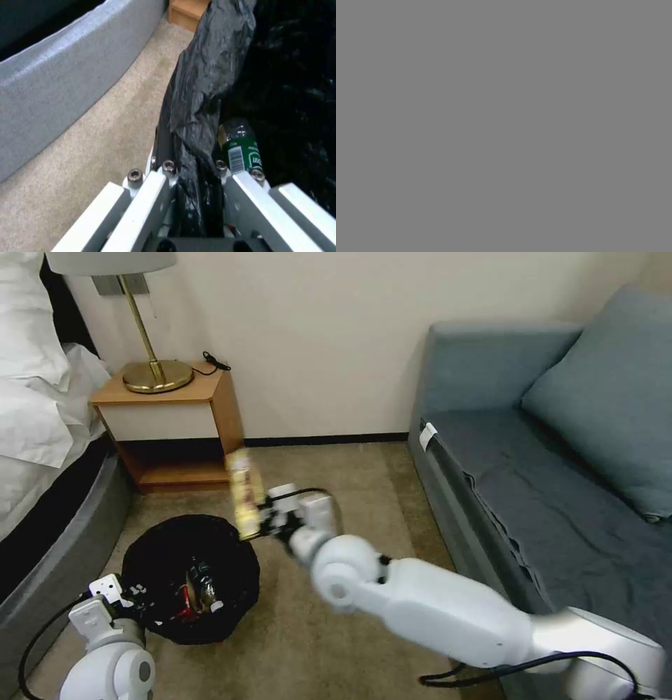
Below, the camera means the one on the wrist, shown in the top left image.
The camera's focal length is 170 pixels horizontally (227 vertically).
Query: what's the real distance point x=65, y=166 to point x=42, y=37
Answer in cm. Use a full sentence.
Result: Between point x=65, y=166 and point x=42, y=37, the distance is 23.7 centimetres.
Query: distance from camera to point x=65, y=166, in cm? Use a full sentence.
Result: The z-distance from the camera to point x=65, y=166 is 44.0 centimetres.
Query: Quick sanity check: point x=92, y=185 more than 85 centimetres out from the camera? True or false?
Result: false
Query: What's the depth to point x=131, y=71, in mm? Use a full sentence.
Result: The estimated depth of point x=131, y=71 from the camera is 625 millimetres.
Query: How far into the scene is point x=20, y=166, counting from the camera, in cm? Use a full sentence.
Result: Relative to the camera, point x=20, y=166 sits at a depth of 42.3 centimetres.
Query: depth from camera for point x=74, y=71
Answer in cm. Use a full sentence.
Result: Point x=74, y=71 is at a depth of 43.3 centimetres.
